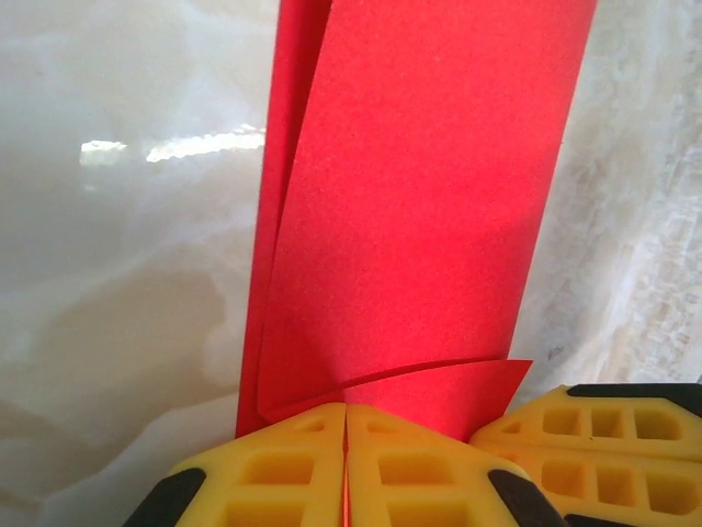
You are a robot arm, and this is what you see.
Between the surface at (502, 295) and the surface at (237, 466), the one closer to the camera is the surface at (237, 466).
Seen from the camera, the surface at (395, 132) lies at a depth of 8.5 cm.
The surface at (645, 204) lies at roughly 20.3 cm from the camera.
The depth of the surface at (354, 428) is 7.8 cm.
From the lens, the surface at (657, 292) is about 26.1 cm away.
